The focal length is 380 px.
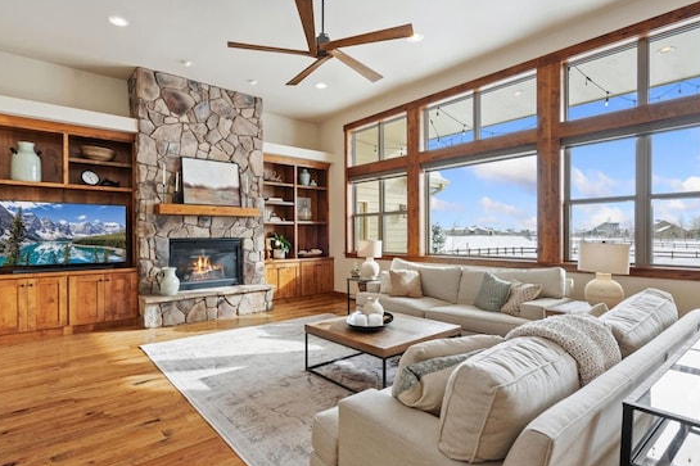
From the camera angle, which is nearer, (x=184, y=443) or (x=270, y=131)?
(x=184, y=443)

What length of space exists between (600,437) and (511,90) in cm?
494

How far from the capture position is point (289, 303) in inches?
262

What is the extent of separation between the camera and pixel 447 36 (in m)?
4.55

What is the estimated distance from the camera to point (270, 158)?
275 inches

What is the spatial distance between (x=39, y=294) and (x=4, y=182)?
1.39 metres

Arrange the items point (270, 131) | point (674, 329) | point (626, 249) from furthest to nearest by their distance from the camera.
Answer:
point (270, 131) → point (626, 249) → point (674, 329)

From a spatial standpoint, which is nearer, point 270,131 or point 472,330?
point 472,330

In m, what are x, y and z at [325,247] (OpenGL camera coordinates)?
(-0.51, -0.30, -7.93)

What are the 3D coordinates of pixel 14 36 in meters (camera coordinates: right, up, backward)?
(-3.93, 2.30, -4.42)

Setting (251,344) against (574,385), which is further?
(251,344)

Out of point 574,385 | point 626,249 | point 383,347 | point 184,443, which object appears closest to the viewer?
point 574,385

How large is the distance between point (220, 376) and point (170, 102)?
164 inches

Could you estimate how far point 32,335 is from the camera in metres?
4.54

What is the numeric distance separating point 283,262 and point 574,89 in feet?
16.8

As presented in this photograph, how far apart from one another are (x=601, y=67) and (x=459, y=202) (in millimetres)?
2330

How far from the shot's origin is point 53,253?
4.79 meters

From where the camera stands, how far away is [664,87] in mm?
3941

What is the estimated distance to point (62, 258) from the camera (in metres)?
4.86

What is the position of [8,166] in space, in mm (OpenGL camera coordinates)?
(-4360, 850, -4795)

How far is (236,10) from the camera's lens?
3954 millimetres

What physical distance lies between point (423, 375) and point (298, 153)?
6.37 meters

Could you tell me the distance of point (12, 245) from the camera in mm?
4539
